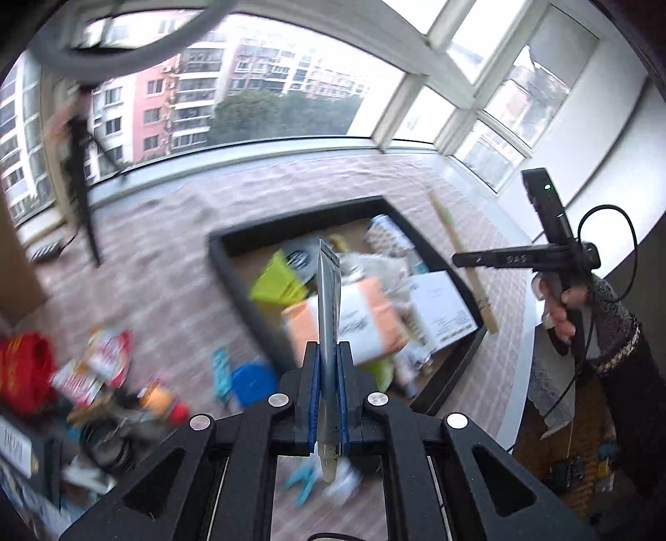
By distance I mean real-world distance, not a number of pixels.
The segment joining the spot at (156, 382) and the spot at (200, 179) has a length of 0.344m.
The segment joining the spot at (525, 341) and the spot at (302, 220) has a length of 0.593m.
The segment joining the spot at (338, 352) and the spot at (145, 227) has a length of 0.341m.
